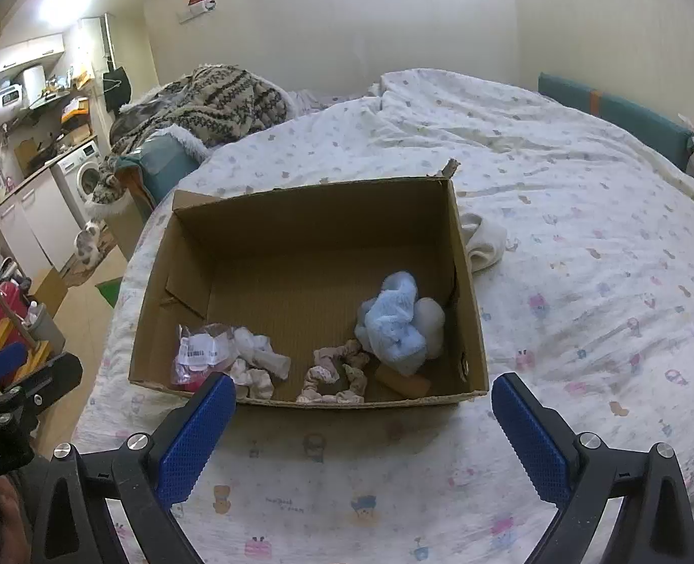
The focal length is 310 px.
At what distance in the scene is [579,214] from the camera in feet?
1.37

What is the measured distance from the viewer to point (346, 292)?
0.33 metres

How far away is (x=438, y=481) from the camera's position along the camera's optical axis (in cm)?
19.1

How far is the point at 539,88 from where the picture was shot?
1.07 meters

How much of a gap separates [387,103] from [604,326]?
108.4 centimetres

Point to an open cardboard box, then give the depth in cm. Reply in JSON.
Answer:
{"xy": [318, 206], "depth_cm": 29.3}

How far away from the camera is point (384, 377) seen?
27.4 cm

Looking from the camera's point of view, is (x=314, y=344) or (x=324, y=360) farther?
(x=314, y=344)

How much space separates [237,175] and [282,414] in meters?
0.55

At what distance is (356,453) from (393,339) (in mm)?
103

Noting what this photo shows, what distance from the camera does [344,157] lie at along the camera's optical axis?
76.7cm

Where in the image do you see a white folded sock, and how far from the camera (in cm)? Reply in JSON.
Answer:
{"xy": [485, 241], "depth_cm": 33.0}

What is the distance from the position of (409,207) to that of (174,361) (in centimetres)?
27.0

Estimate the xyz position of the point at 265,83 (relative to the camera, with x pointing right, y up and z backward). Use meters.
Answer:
(-0.311, 0.726, -0.947)

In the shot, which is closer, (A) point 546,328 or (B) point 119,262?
(A) point 546,328

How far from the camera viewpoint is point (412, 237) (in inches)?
12.99

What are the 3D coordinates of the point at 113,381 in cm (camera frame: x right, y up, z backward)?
(-29.6, -12.2, -29.3)

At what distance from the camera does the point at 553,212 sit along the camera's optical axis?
426 mm

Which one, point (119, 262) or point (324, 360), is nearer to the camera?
point (324, 360)

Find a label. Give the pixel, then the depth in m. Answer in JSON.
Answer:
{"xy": [197, 350], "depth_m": 0.266}
